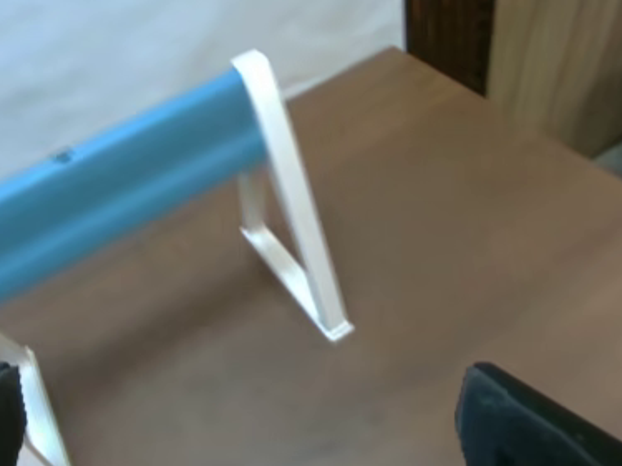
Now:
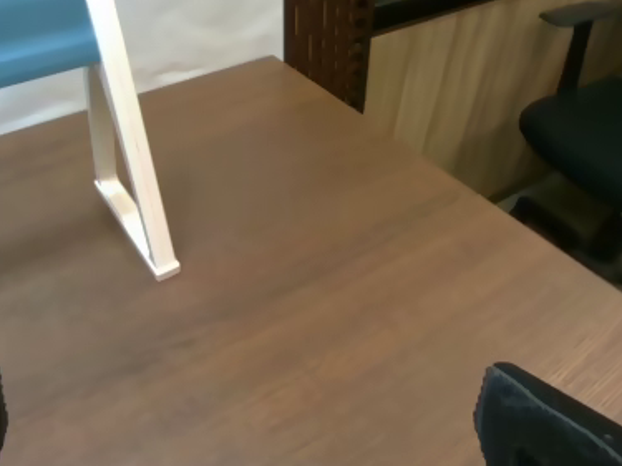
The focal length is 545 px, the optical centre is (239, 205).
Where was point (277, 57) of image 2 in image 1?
[398, 47]
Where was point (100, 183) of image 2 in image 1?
[249, 232]
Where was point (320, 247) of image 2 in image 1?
[496, 292]
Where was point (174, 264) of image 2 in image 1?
[346, 326]
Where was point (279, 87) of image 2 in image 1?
[408, 86]
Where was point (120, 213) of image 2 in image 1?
[277, 267]
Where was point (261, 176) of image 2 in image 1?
[413, 206]
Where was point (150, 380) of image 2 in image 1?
[346, 461]
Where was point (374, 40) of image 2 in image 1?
[498, 0]
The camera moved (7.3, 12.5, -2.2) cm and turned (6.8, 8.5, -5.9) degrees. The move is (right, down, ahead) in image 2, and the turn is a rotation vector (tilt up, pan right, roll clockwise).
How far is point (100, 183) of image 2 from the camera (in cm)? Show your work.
Match in image 1: (249, 232)
Lens distortion: small
Without the rotation = (249, 232) rotated by (-6.8, -8.5, 5.9) degrees = (161, 295)
Parallax in y = 295 - 183 = 112 px
Pixels from centre = 295 - 205 = 90 px
Depth = (focal length * move down - pixels from centre * move ahead) / parallax = (545 * 12.5 - 90 * (-2.2)) / 112 = (6812.5 - (-198)) / 112 = 7010.5 / 112 = 62.6 cm
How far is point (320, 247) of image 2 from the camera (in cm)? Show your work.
Match in image 1: (496, 292)
Lens distortion: small
Without the rotation = (496, 292) rotated by (-6.8, -8.5, 5.9) degrees = (396, 375)
Parallax in y = 375 - 247 = 128 px
Pixels from centre = 375 - 205 = 170 px
Depth = (focal length * move down - pixels from centre * move ahead) / parallax = (545 * 12.5 - 170 * (-2.2)) / 128 = (6812.5 - (-374)) / 128 = 7186.5 / 128 = 56.1 cm
